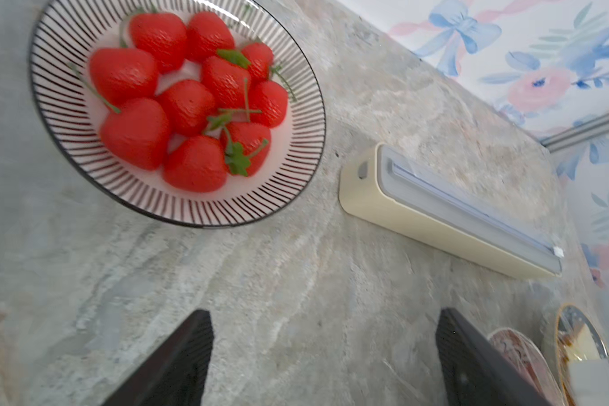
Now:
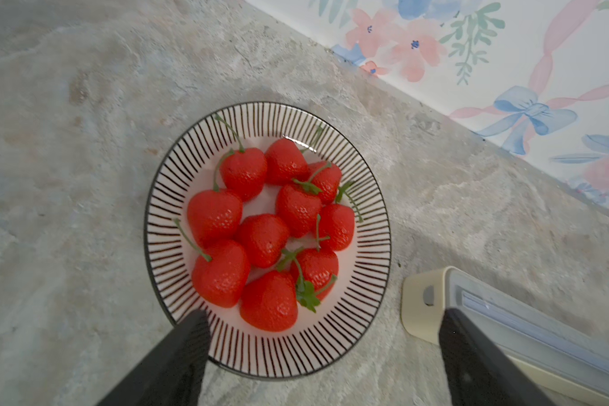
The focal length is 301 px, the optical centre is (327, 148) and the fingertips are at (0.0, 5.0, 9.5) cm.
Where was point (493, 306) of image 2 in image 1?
[422, 179]
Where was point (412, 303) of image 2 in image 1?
[348, 183]
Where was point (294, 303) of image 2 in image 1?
[222, 162]
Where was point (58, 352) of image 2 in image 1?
out of view
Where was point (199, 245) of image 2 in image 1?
[107, 101]
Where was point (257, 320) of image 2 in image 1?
[181, 178]
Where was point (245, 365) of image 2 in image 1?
[168, 214]
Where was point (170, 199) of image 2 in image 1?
[64, 50]
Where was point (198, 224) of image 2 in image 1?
[103, 81]
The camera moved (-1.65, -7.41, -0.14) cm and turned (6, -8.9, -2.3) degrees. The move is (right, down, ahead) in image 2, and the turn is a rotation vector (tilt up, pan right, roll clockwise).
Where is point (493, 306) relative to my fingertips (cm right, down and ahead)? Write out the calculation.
Same point in image 1: (422, 179)
Lens distortion: small, but non-square pixels can throw off triangulation
Estimated depth ≈ 27.3 cm
Right of the camera ≈ 15.2 cm
Down from the camera ≈ 13.4 cm
Offset = (right, down, depth) - fingertips = (15.2, 13.4, 27.3) - (0.0, 5.0, 9.5) = (15.2, 8.4, 17.8) cm
Between the fingers? no
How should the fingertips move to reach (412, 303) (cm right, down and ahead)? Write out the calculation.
Same point in image 1: (348, 183)
Lens distortion: small, but non-square pixels can throw off triangulation
Estimated depth ≈ 28.5 cm
Right of the camera ≈ 8.1 cm
Down from the camera ≈ 13.7 cm
Offset = (right, down, depth) - fingertips = (8.1, 13.7, 28.5) - (0.0, 5.0, 9.5) = (8.1, 8.7, 19.0) cm
Between the fingers? no
